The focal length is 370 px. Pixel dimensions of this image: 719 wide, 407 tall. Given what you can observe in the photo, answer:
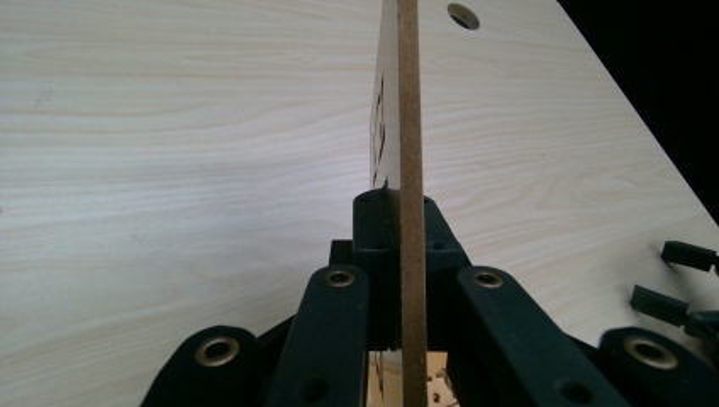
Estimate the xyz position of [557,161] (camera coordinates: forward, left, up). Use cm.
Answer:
(41.6, -22.4, 4.8)

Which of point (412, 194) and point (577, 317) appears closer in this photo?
point (412, 194)

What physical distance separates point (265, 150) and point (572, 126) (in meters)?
0.39

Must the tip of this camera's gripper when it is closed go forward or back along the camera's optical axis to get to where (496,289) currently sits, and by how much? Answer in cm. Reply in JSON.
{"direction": "back", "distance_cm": 4.2}

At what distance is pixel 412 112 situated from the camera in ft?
0.25

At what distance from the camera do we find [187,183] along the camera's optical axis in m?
0.25

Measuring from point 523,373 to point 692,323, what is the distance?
374 mm

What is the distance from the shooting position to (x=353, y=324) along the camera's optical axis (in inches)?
2.44

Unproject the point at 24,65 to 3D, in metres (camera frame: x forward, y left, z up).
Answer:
(0.246, 0.225, 0.093)

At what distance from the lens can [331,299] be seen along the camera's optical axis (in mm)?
69

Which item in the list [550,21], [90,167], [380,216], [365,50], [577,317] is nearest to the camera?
[380,216]

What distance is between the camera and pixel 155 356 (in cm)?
20.0

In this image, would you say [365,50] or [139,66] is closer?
[139,66]

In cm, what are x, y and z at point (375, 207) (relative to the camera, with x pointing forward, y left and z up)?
(11.1, -0.5, -0.1)

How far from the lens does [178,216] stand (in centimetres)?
23.8

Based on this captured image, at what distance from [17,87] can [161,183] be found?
0.11 m

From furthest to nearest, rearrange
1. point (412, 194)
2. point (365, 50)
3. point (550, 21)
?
point (550, 21) > point (365, 50) > point (412, 194)

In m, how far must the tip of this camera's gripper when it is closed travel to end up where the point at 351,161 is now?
0.20

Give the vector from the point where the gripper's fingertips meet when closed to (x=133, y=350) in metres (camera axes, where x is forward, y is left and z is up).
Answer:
(0.084, 0.132, -0.072)

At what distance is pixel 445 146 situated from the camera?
359mm

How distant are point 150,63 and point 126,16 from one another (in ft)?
0.17

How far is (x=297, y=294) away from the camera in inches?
9.60

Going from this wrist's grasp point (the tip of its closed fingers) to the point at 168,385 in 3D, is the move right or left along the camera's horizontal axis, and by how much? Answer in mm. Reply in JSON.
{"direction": "left", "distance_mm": 37}

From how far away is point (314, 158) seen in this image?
29.7cm

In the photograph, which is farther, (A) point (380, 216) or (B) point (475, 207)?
(B) point (475, 207)

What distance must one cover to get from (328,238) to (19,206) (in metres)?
0.18

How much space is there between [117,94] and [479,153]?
316mm
